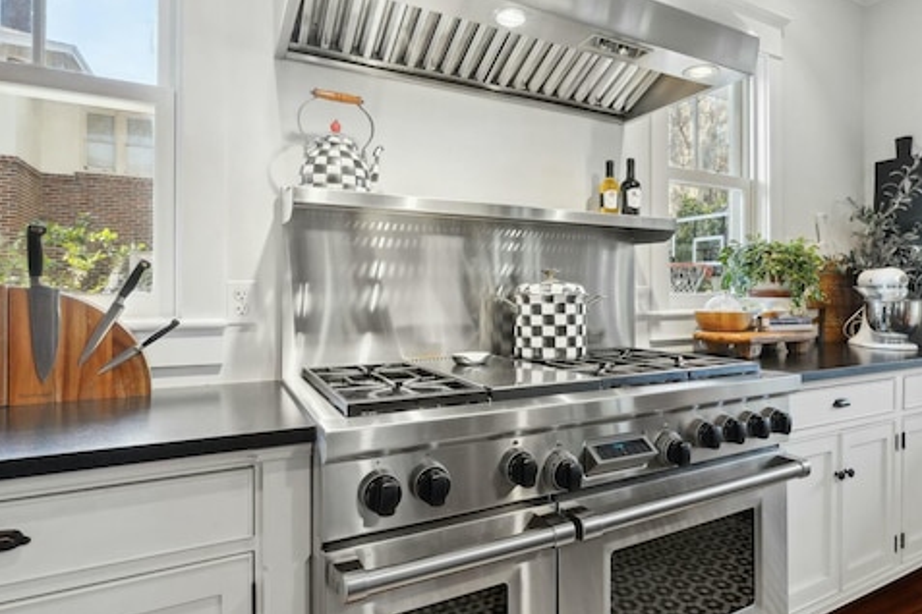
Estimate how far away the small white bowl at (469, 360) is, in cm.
179.4
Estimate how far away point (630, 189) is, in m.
2.252
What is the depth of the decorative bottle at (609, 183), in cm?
220.7
